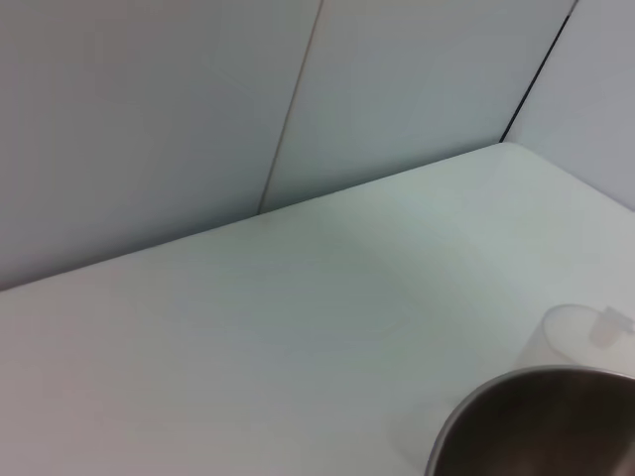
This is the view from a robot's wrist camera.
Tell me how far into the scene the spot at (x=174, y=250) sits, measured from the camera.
About 0.409 m
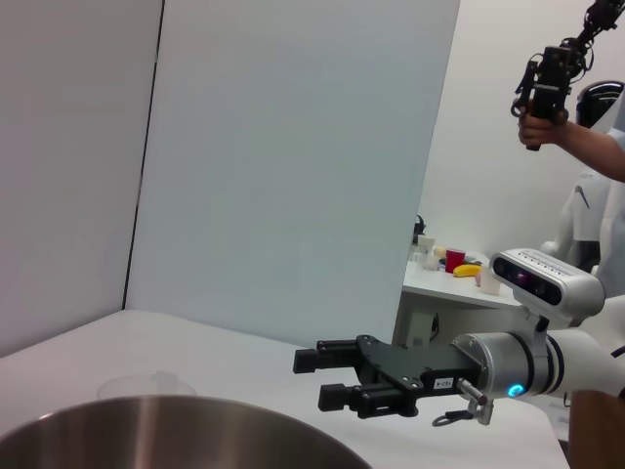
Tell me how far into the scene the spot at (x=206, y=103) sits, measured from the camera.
About 0.851 m
